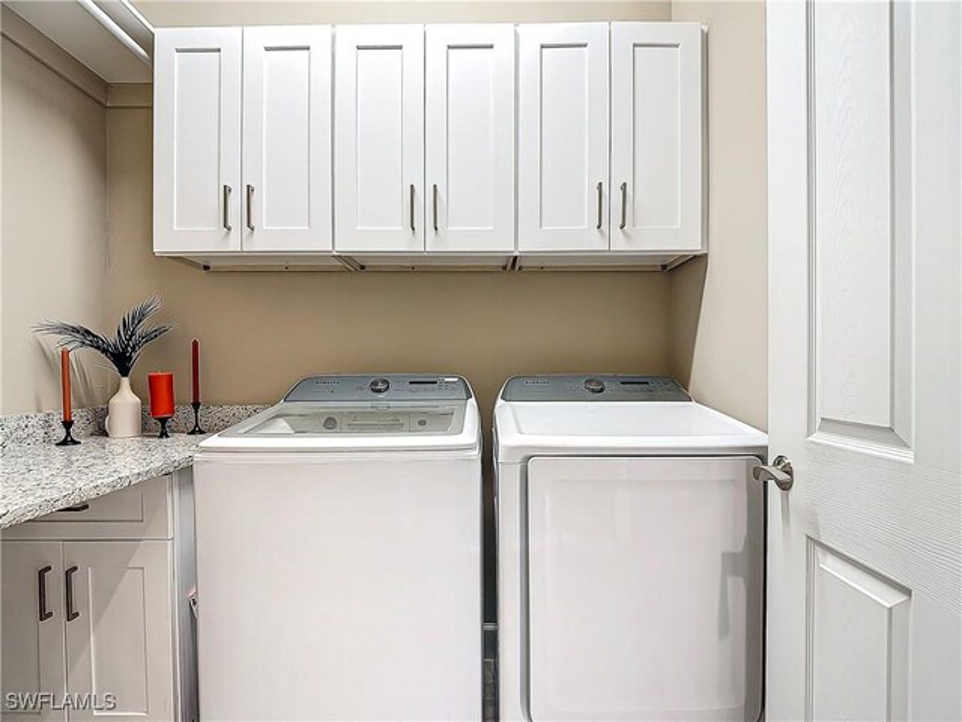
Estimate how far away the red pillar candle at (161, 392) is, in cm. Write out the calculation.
Edges: (159, 371), (163, 418)
Physical size ≈ 16.1 cm
Size in pixels = sqrt((163 - 159)^2 + (418 - 371)^2) = 47 px
Focal length ≈ 620 px
Depth = focal length * physical size / size in pixels = 620 * 16.1 / 47 = 212.4 cm
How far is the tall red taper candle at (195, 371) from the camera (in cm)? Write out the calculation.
Edges: (195, 339), (195, 404)
Physical size ≈ 23.5 cm
Size in pixels = 404 - 339 = 65 px
Depth = focal length * physical size / size in pixels = 620 * 23.5 / 65 = 224.2 cm
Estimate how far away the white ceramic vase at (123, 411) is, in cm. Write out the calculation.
Edges: (123, 377), (123, 438)
Physical size ≈ 21.0 cm
Size in pixels = 438 - 377 = 61 px
Depth = focal length * physical size / size in pixels = 620 * 21.0 / 61 = 213.4 cm
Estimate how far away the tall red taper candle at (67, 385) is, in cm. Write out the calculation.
Edges: (65, 348), (68, 422)
Physical size ≈ 22.9 cm
Size in pixels = sqrt((68 - 65)^2 + (422 - 348)^2) = 74 px
Depth = focal length * physical size / size in pixels = 620 * 22.9 / 74 = 191.9 cm
